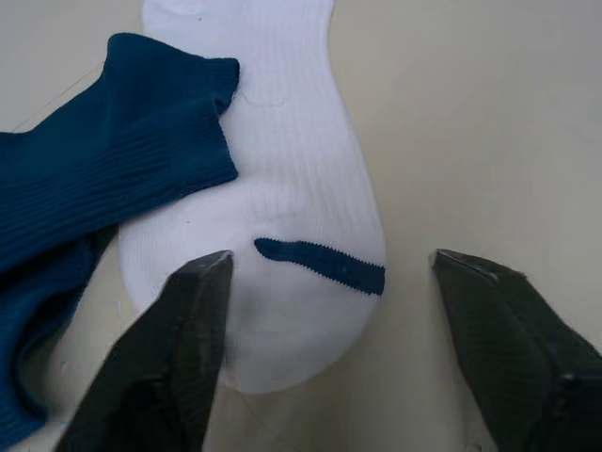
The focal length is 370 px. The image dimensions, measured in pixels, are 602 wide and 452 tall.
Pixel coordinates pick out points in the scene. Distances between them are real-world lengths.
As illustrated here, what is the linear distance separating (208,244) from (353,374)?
5.2 cm

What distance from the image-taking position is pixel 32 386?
9.7cm

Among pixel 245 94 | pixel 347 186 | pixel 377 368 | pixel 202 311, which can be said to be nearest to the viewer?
pixel 202 311

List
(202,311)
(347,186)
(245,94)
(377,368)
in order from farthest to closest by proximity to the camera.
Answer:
1. (245,94)
2. (347,186)
3. (377,368)
4. (202,311)

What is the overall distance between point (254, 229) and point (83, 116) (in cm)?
8.9

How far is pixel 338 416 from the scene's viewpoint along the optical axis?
0.085 m

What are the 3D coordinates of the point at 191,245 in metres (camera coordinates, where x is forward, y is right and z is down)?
(0.107, -0.031, 0.006)

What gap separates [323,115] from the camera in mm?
131

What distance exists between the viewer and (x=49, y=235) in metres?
0.108

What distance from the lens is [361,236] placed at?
10.5 cm

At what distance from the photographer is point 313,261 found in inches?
3.86

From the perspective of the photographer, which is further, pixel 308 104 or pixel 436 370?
pixel 308 104

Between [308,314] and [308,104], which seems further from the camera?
[308,104]

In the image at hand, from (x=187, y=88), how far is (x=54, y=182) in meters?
0.057

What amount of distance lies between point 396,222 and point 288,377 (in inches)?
2.05

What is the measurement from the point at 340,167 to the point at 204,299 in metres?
0.066

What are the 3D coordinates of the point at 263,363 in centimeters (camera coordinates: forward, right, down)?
(9.0, -0.9, 3.3)

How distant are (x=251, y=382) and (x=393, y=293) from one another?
4.2 cm

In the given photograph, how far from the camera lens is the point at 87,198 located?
4.52 inches

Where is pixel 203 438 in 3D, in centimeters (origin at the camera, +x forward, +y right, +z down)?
(7.0, -1.8, 4.0)

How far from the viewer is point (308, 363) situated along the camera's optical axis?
0.292ft

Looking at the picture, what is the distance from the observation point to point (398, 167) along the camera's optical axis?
0.119m

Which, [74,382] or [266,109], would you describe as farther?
[266,109]
